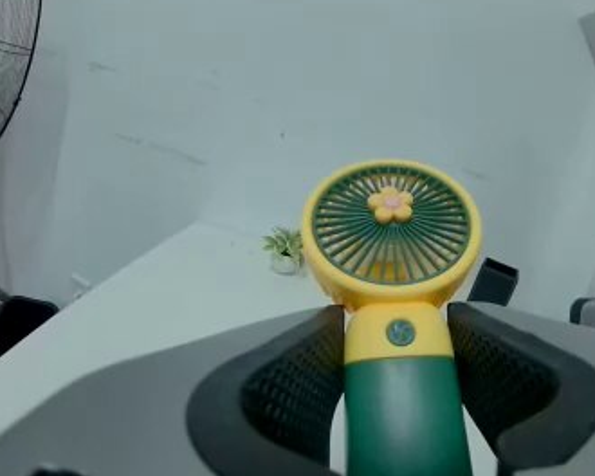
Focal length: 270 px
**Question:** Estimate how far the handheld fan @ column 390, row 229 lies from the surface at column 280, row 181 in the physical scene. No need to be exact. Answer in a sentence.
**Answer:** The real-world distance between the surface at column 280, row 181 and the handheld fan @ column 390, row 229 is approximately 53 cm.

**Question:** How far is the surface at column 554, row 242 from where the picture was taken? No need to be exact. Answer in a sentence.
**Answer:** From the look of it, the surface at column 554, row 242 is 55 cm from the camera.

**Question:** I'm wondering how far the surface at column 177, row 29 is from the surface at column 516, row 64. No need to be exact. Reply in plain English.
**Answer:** Straight-line distance, the surface at column 516, row 64 to the surface at column 177, row 29: 84 cm.

